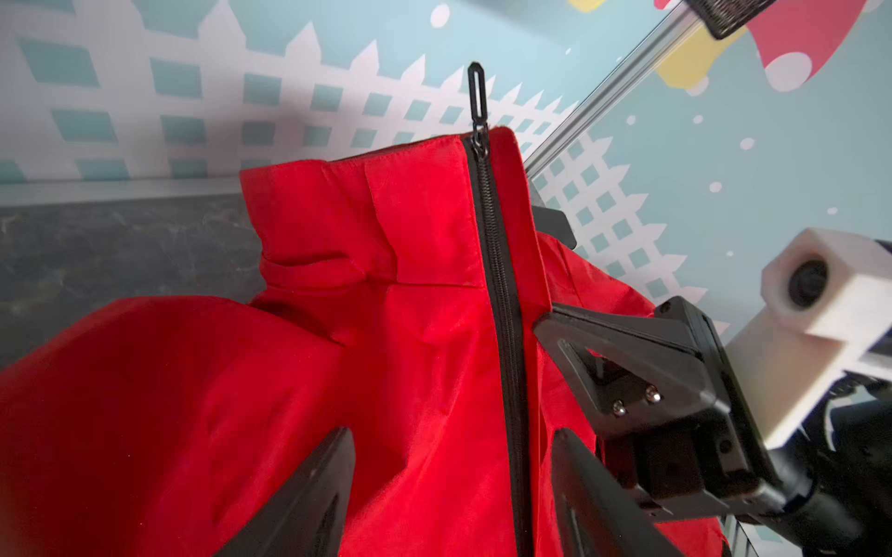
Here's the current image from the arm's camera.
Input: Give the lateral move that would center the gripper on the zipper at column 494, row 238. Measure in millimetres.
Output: Right: 24 millimetres.
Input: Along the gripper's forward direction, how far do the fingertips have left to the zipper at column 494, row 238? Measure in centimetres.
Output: 9.5 centimetres.
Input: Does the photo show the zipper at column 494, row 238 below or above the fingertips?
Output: Above.
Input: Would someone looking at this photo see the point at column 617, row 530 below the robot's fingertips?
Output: Yes.
